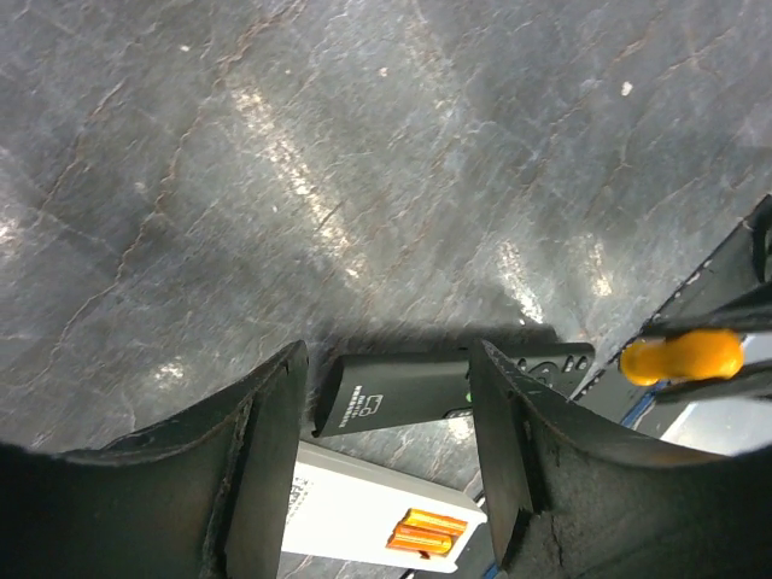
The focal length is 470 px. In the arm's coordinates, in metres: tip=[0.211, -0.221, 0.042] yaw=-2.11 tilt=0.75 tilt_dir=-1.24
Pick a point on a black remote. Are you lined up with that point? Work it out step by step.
Black remote: pixel (370, 391)
Going straight down, the gripper lands at: (337, 316)
Gap right in the image ≈ 0.004 m
Gap up in the image ≈ -0.024 m
Image right, in the arm's axes = (cos(yaw), sin(yaw)) = (cos(-2.11), sin(-2.11)) = (-0.513, -0.858)
Image up, in the arm's axes = (-sin(yaw), cos(yaw)) = (0.858, -0.513)
Move = gap right × image right + gap up × image up = 0.004 × (-0.513, -0.858) + (-0.024) × (0.858, -0.513) = (-0.023, 0.009) m
Goal = tip + move = (0.211, -0.221) + (-0.023, 0.009) = (0.188, -0.212) m
Length of the move = √((-0.023)² + 0.009²) = 0.025 m
Lined up (within 0.02 m)? 0.025 ≥ 0.02, so no
